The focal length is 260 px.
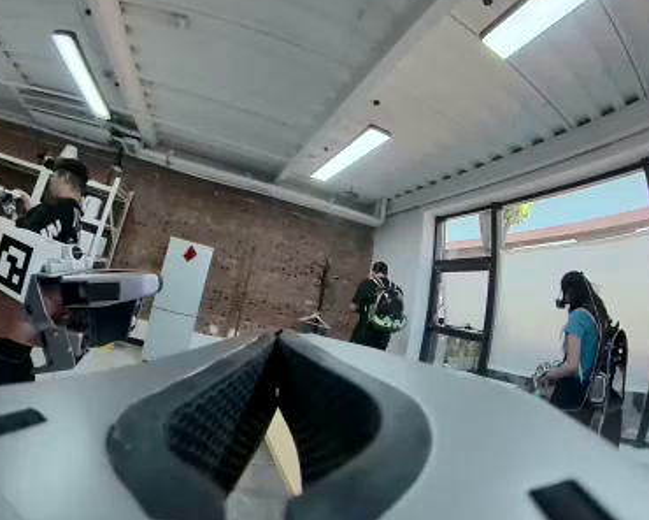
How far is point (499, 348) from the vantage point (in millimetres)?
2663

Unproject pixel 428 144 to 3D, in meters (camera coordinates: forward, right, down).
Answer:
(2.491, 1.094, -1.117)

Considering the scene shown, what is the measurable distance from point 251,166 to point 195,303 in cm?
205.0

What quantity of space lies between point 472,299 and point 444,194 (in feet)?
4.277

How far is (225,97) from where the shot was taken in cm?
208.1

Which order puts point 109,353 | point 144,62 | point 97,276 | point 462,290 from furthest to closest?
point 462,290
point 109,353
point 144,62
point 97,276

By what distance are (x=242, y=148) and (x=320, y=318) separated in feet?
8.429

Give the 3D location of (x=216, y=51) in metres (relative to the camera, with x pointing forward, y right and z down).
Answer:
(1.507, -0.788, -1.561)

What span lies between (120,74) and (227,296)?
2933mm

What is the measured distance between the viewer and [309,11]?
116.1 cm

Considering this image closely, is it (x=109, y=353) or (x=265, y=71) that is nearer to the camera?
(x=265, y=71)

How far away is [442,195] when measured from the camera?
321.0cm

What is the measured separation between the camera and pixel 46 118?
2.009m

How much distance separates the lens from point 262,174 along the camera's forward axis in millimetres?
3700

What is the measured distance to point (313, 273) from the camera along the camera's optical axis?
160.26 inches

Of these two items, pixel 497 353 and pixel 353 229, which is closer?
pixel 497 353

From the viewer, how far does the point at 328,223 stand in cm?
418.3

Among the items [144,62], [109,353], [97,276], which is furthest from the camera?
[109,353]

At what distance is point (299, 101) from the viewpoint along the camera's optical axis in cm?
205.8

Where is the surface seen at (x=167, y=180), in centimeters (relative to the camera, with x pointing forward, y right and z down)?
(313.7, -215.7, -104.3)

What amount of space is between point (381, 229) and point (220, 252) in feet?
8.402

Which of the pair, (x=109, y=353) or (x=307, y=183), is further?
(x=307, y=183)

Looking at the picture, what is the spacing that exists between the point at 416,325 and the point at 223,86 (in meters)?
3.540
